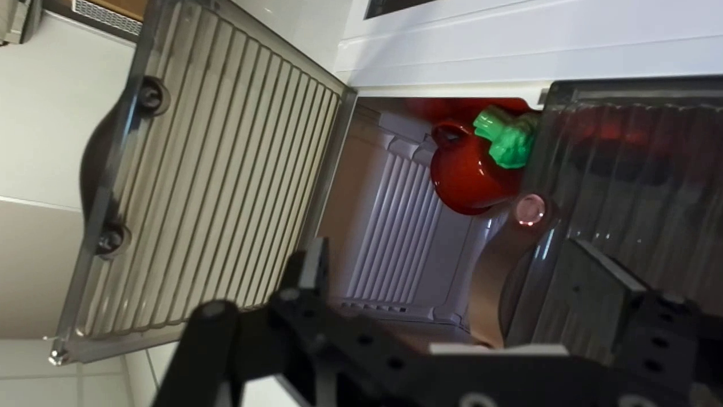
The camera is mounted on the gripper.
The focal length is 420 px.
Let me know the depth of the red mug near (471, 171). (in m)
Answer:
0.425 m.
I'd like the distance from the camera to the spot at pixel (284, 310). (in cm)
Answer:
11.0 cm.
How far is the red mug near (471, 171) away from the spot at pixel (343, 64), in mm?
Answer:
164 mm.
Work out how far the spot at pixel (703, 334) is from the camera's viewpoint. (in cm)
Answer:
11.1 cm.
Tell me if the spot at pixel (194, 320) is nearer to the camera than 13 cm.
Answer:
Yes.
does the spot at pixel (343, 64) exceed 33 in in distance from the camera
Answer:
No.
